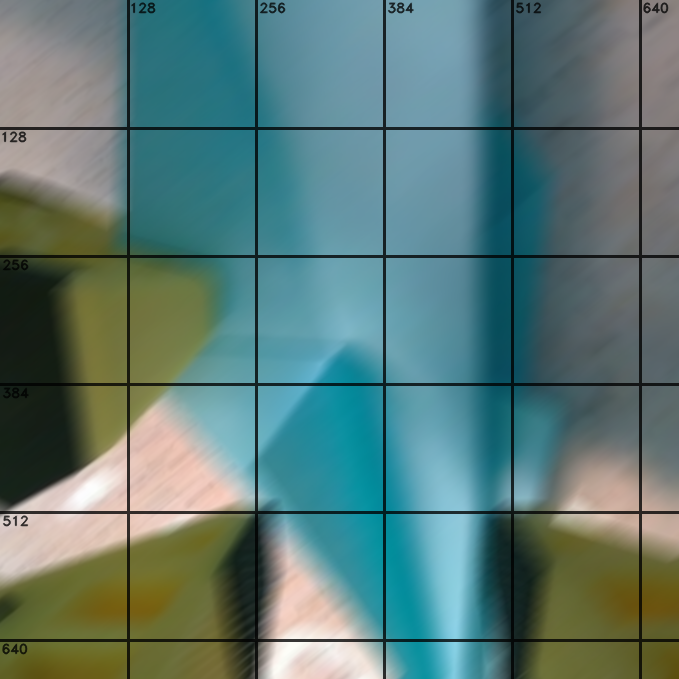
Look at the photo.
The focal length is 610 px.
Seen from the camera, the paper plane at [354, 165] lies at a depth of 11.8 centimetres.
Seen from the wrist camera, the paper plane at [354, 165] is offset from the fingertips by 0.5 centimetres left.
